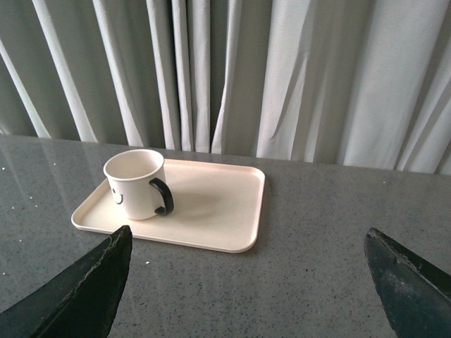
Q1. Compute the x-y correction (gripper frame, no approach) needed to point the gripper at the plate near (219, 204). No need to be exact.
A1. 0.02 m left; 0.23 m down

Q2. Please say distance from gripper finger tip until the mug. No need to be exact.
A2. 0.35 m

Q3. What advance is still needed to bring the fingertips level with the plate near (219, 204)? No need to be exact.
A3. 0.33 m

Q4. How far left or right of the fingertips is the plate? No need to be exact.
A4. 0.02 m left

